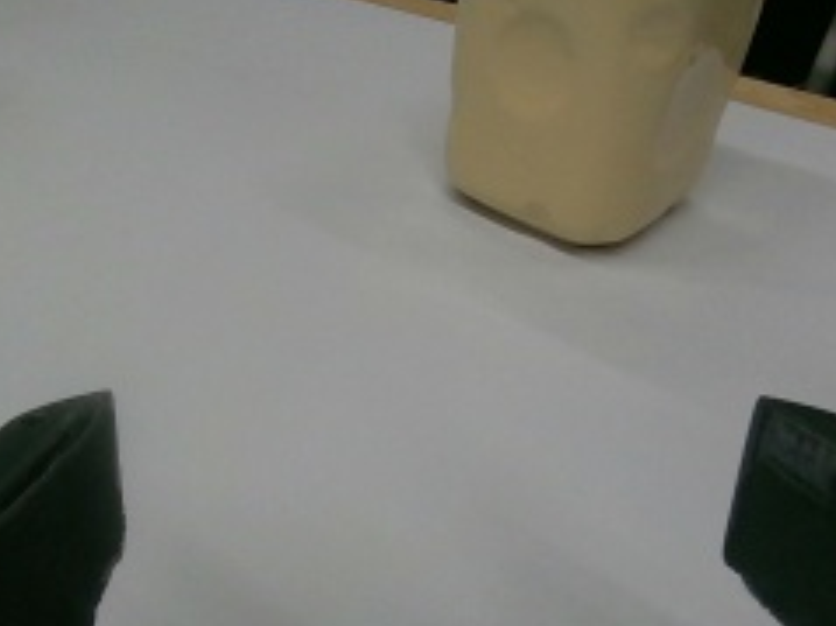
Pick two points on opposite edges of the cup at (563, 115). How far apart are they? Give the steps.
Physical size ≈ 9.4 cm
Edge pixels: (449, 115), (718, 115)
Size in the image = 718 - 449 = 269 px
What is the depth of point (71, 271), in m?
0.269
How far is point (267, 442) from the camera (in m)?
0.209
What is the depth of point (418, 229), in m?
0.290
